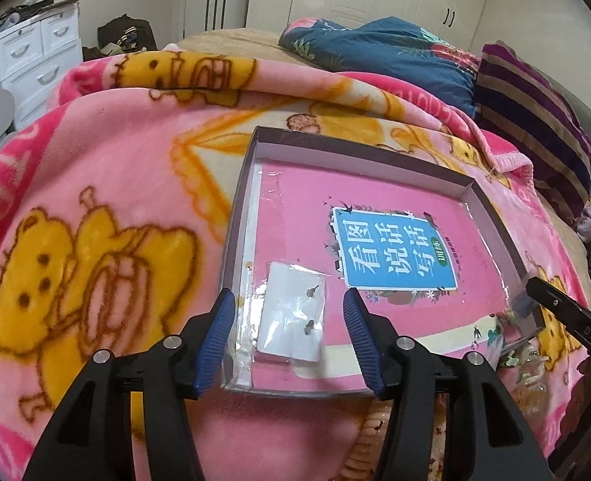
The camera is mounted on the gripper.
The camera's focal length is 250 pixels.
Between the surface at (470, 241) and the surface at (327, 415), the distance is 25.4 cm.
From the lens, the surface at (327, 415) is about 12.6 cm away.
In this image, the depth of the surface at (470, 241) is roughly 25.2 cm.
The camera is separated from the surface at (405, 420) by 4.5 cm.
